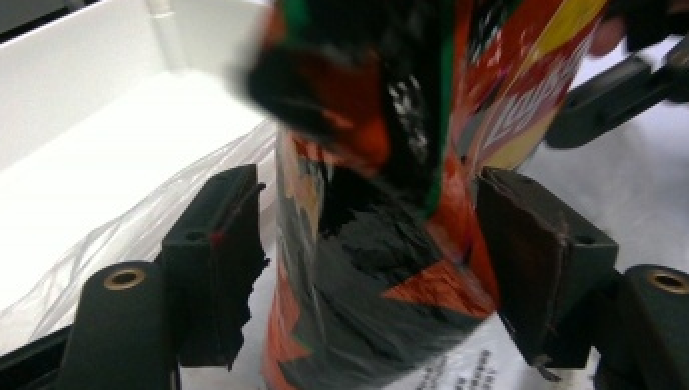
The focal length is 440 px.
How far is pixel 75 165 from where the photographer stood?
0.320m

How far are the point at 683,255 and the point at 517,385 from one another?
13.7 centimetres

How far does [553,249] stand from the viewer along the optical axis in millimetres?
75

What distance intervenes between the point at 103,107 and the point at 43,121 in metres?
0.048

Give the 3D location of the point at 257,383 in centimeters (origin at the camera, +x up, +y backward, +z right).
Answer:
(-8.8, -20.4, -4.1)

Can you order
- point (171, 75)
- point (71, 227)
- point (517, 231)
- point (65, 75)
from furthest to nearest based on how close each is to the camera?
point (171, 75), point (65, 75), point (71, 227), point (517, 231)

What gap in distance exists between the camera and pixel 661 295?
6.6 centimetres

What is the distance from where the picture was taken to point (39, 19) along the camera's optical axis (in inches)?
55.66

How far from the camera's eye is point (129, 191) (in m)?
0.299

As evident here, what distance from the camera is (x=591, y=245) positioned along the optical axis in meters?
0.072

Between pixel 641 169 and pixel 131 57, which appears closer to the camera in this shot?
pixel 641 169

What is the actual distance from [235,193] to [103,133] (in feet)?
1.028

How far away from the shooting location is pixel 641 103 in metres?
0.160

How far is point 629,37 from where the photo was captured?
207 mm

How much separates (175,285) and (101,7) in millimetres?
344

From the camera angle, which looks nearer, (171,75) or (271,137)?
(271,137)

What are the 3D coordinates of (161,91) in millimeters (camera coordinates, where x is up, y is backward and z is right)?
(94, -385, -166)

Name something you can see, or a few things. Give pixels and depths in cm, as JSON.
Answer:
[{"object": "snack bag", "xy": [403, 167], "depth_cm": 6.4}, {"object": "plastic bag", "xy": [135, 237], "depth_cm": 27.0}, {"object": "tray", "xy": [35, 145], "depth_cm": 32.0}]
